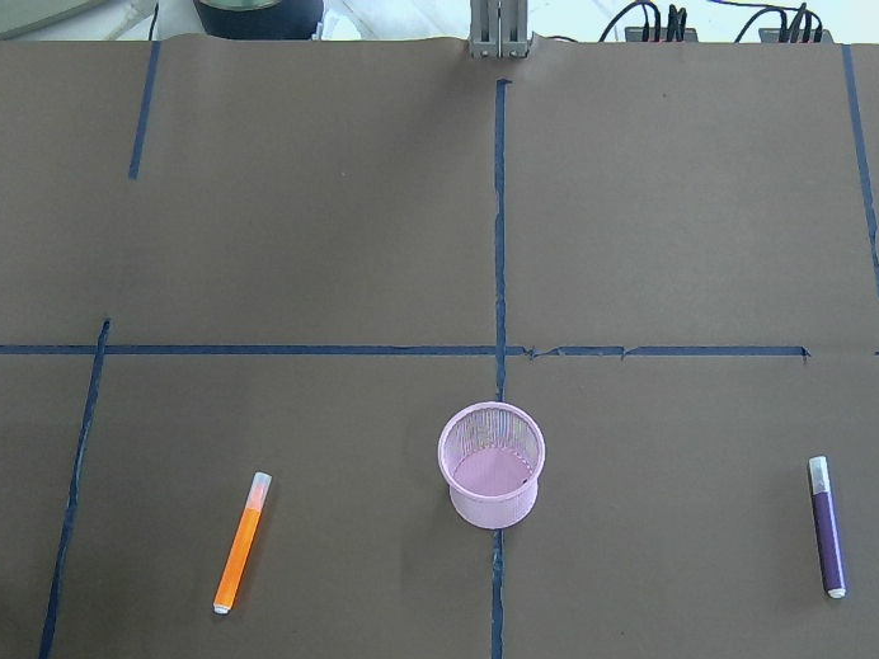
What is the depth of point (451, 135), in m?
0.99
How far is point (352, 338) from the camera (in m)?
0.90
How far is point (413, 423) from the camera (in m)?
0.87
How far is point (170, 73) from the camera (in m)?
1.02
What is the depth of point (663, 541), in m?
0.83
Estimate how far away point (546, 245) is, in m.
0.94
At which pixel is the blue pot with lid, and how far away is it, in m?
(239, 19), 1.096 m
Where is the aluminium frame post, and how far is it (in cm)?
(498, 28), 98.9 cm
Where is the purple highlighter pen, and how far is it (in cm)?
(828, 540), 82.6 cm
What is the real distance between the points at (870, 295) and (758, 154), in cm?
20.4
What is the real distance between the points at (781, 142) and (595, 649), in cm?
60.0
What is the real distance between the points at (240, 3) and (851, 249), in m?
0.80
